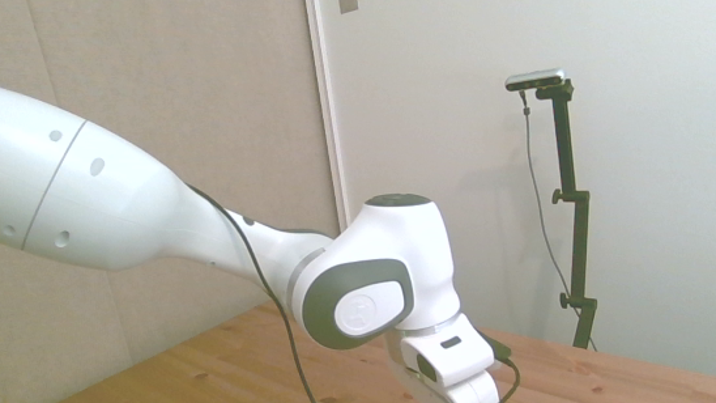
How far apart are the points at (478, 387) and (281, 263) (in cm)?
23.7
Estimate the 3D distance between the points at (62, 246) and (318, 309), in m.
0.206
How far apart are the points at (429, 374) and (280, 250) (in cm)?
20.4
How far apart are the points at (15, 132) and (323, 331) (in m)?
0.278
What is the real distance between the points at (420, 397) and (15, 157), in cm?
45.9
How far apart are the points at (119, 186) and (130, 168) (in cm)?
1.7
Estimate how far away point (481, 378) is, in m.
0.505
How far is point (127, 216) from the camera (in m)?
0.375
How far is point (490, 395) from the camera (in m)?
0.500
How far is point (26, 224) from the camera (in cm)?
35.1
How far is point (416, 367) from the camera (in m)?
0.529
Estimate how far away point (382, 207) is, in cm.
49.8
